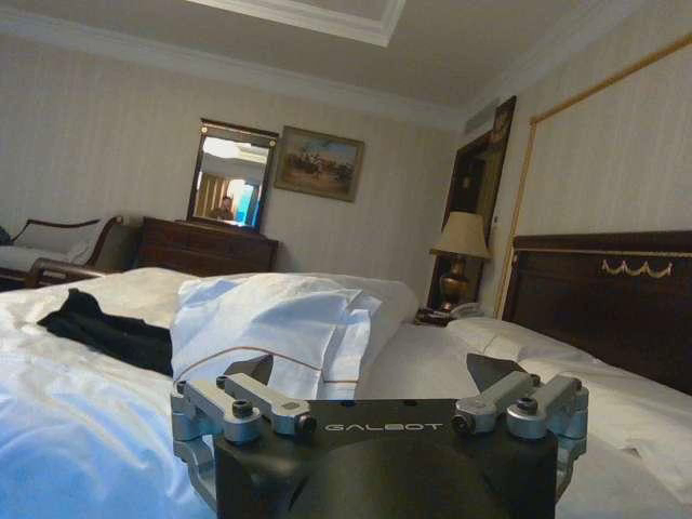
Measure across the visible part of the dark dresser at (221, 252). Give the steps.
Real span ~ 111.5 cm
Opposite edges: (141, 241), (274, 260)
Span in pixels = sqrt((274 - 141)**2 + (260 - 241)**2) = 134 px
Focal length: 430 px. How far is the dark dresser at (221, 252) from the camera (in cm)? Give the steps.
Distance from the camera = focal length * real span / span in pixels = 430 * 111.5 / 134 = 357.8 cm
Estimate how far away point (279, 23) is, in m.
3.15
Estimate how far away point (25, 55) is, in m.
3.86
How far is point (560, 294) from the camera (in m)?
2.08
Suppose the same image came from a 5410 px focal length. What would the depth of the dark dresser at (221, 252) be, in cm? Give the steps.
Distance from the camera = focal length * real span / span in pixels = 5410 * 111.5 / 134 = 4501.6 cm
